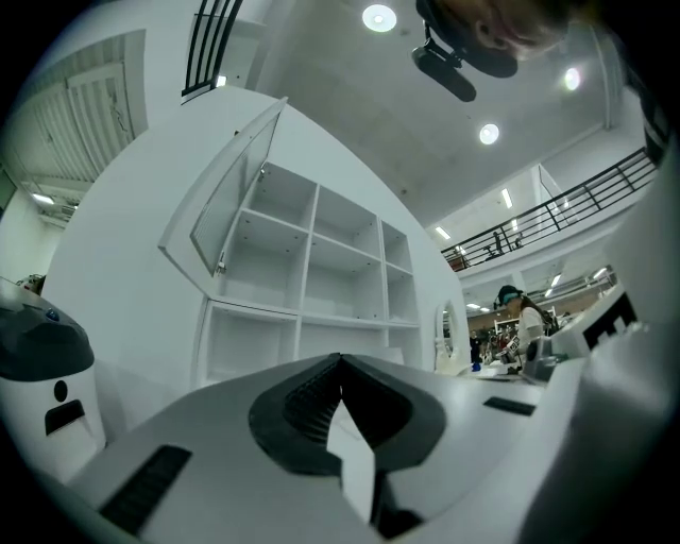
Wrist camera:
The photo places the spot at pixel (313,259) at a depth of 82.8 cm.
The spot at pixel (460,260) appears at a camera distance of 447.5 cm.
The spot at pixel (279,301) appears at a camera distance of 70.3 cm.
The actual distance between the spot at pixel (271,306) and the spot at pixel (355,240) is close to 77.5 cm.
